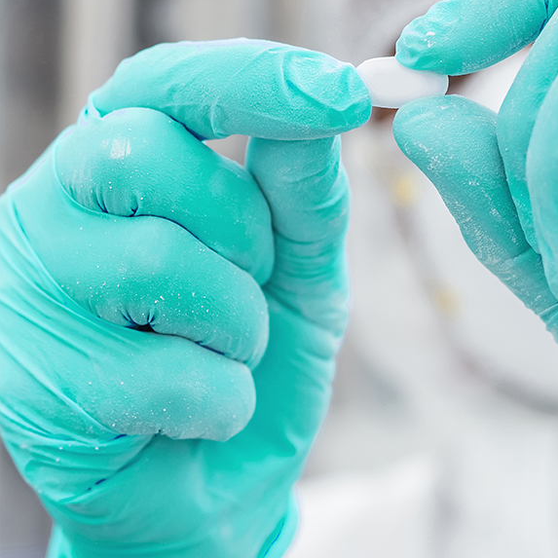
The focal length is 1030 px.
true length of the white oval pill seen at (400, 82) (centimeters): 1.7
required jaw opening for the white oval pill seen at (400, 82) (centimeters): 0.8
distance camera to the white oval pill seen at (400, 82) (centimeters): 19.8
